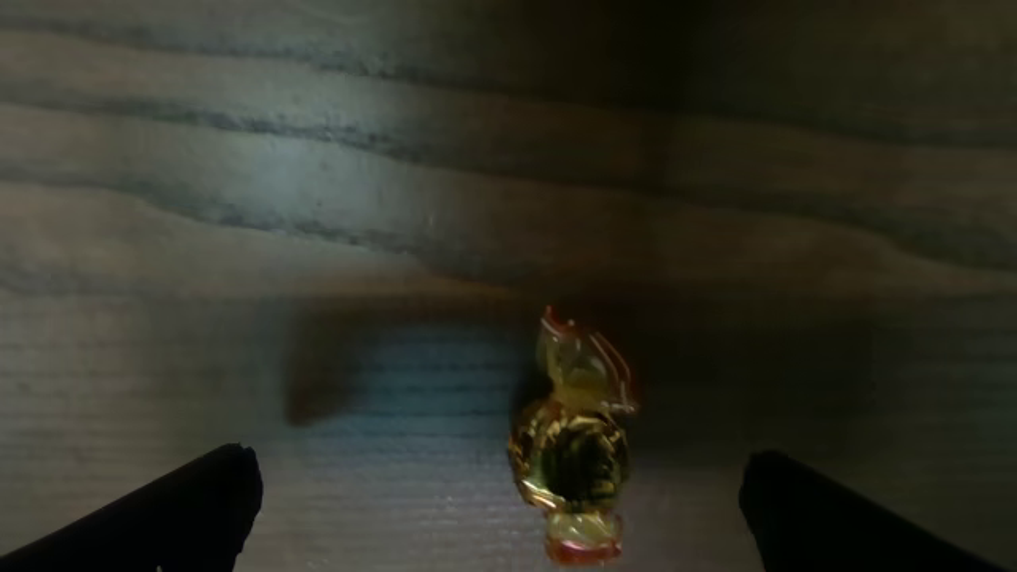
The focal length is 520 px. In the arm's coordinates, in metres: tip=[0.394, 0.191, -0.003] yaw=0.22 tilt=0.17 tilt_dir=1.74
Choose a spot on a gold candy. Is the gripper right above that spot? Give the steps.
Gold candy: pixel (566, 444)
Where the gripper would land: (507, 449)
Gap right in the image ≈ 0.011 m
Gap up in the image ≈ 0.004 m
Image right, in the arm's axes = (cos(yaw), sin(yaw)) = (cos(0.22), sin(0.22)) = (0.976, 0.218)
Image up, in the arm's axes = (-sin(yaw), cos(yaw)) = (-0.218, 0.976)
Move = gap right × image right + gap up × image up = 0.011 × (0.976, 0.218) + 0.004 × (-0.218, 0.976) = (0.010, 0.006) m
Target = tip + move = (0.394, 0.191) + (0.010, 0.006) = (0.404, 0.197) m
Distance to move = √(0.010² + 0.006²) = 0.012 m
Lined up (within 0.02 m)? 0.012 < 0.02, so yes
